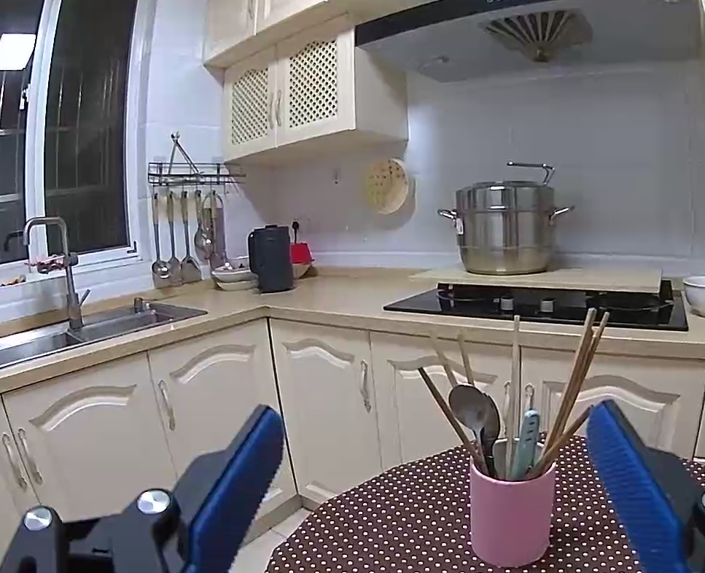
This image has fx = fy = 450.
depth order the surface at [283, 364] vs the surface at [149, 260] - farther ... The surface at [149, 260]
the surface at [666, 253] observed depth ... 1.11 m
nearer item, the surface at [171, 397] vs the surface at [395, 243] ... The surface at [171, 397]
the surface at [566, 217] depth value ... 1.30 m
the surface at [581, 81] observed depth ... 1.18 m
